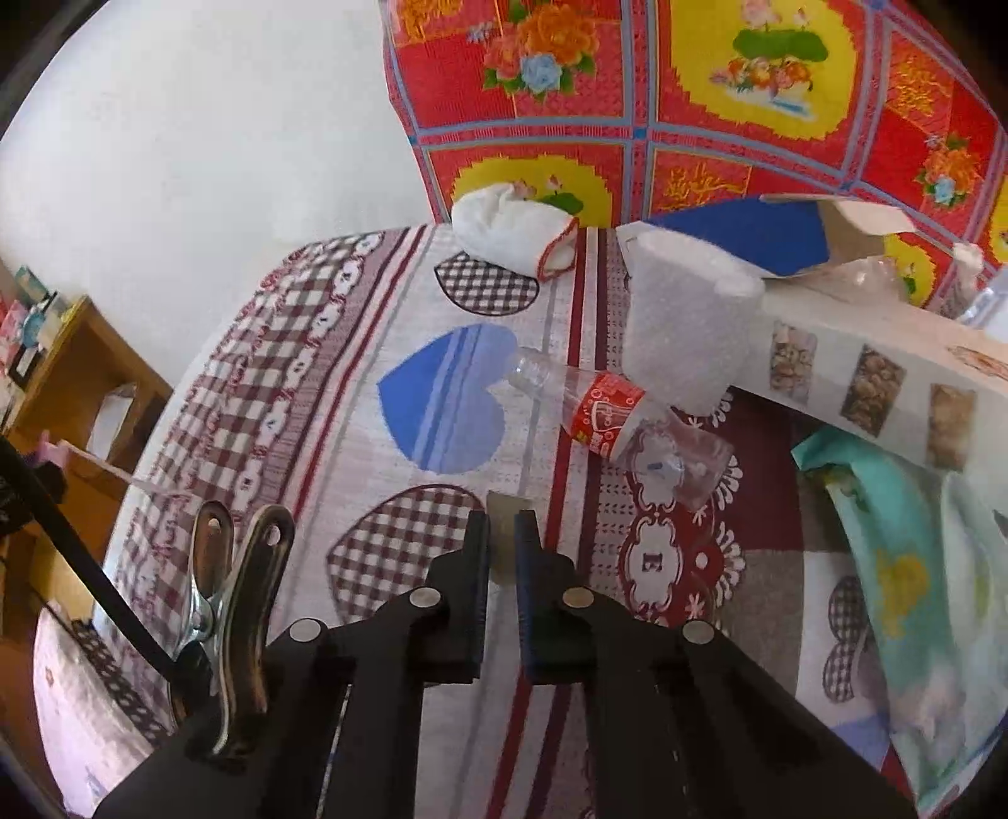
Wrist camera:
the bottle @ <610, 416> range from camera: 13.6 centimetres.
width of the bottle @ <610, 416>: 2.9 centimetres.
